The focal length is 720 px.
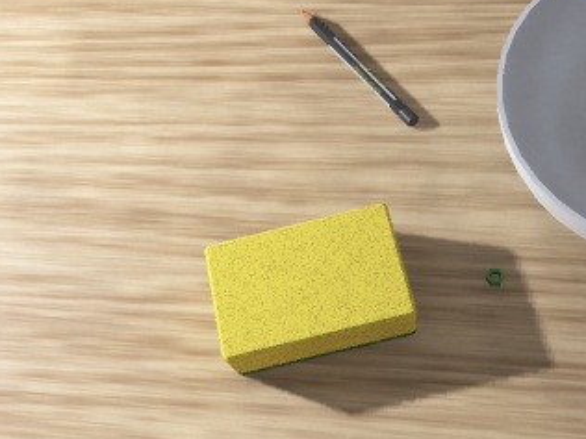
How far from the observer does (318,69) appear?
0.52 m

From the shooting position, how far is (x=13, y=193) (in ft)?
1.69

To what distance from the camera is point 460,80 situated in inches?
19.59

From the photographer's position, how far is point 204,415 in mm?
427

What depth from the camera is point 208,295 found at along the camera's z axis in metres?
0.46

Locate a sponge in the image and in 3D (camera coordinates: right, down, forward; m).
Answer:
(310,289), at (0.010, 0.040, 0.407)

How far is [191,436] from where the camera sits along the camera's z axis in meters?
0.42

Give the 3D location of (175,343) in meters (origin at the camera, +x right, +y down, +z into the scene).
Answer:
(-0.074, 0.078, 0.450)

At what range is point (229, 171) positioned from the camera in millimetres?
496

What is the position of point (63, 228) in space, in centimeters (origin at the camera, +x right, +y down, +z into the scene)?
(-15.6, 0.7, 49.7)

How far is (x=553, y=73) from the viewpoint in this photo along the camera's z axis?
1.505 feet

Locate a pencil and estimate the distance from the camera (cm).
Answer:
(362,71), 50.2 cm
